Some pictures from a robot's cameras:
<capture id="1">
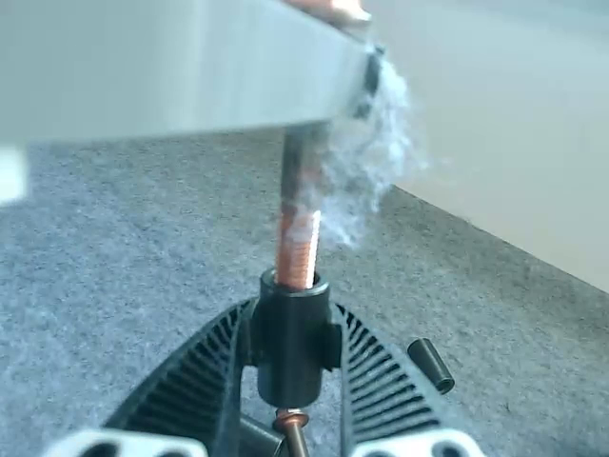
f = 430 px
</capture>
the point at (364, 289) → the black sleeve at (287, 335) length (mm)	252
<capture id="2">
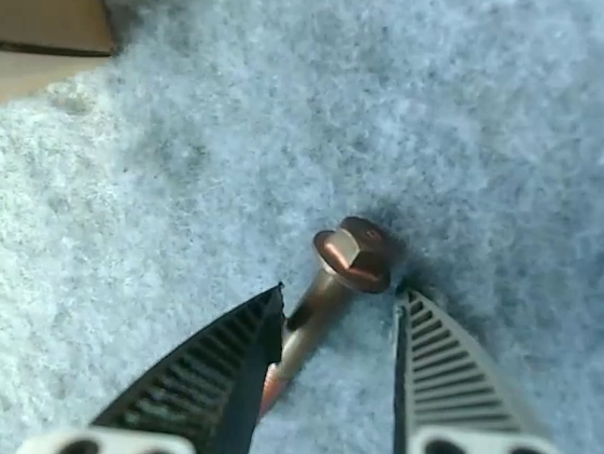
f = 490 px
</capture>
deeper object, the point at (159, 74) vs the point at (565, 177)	point at (159, 74)
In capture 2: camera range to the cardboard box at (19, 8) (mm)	98
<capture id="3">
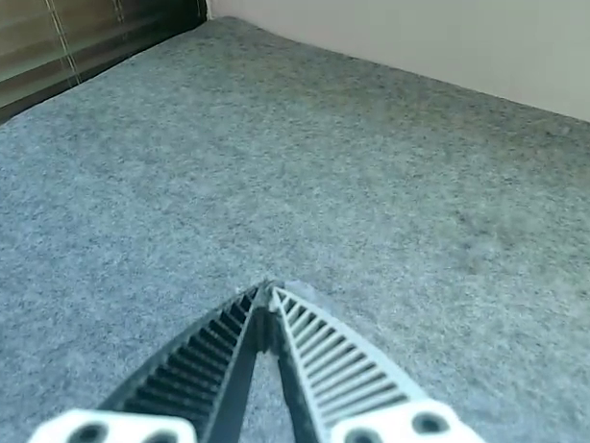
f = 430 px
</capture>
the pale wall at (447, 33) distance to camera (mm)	428
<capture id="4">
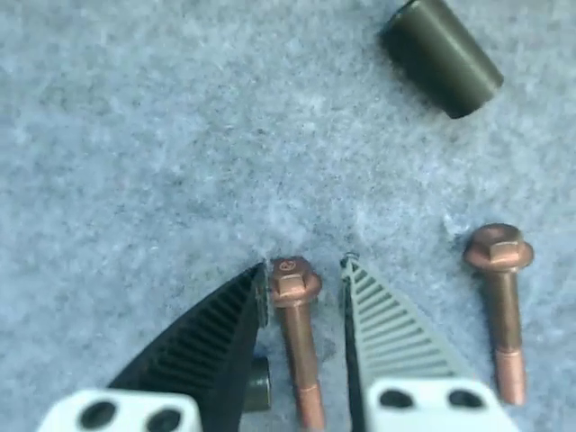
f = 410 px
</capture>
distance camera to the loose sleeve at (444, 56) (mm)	112
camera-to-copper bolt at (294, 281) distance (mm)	129
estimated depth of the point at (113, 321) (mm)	140
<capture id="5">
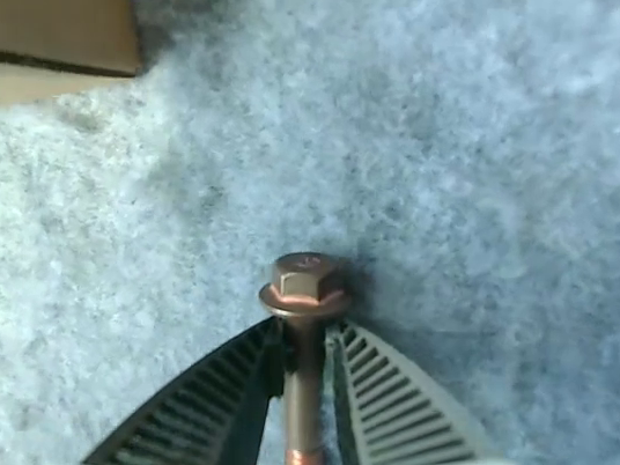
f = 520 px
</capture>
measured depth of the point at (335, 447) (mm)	129
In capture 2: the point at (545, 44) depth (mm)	98
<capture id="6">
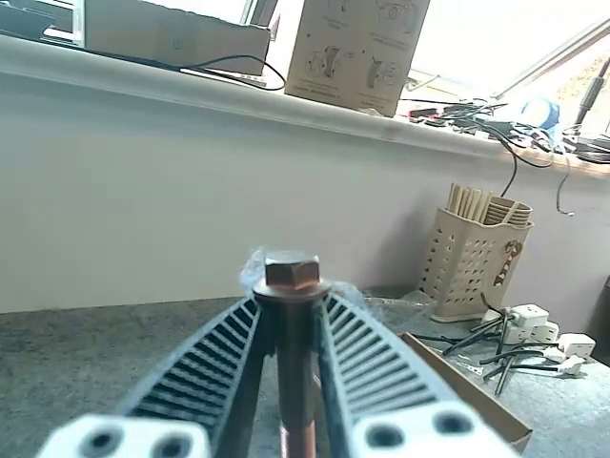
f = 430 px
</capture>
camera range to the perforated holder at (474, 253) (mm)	628
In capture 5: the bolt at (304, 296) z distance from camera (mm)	114
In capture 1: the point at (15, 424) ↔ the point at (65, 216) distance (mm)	194
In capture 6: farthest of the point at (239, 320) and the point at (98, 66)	point at (98, 66)
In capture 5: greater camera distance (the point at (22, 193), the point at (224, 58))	point at (22, 193)
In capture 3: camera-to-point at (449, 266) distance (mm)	288
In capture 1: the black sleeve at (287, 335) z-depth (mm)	109
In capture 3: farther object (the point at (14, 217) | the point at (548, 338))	point at (14, 217)
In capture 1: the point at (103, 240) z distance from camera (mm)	347
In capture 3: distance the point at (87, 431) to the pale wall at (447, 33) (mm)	456
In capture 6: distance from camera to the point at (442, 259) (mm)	647
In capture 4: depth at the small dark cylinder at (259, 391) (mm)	135
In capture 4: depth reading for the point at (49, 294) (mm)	136
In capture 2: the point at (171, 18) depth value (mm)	120
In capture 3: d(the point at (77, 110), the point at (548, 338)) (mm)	442
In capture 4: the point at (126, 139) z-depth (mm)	126
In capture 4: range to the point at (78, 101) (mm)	122
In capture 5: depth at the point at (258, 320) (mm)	131
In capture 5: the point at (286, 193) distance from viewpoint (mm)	122
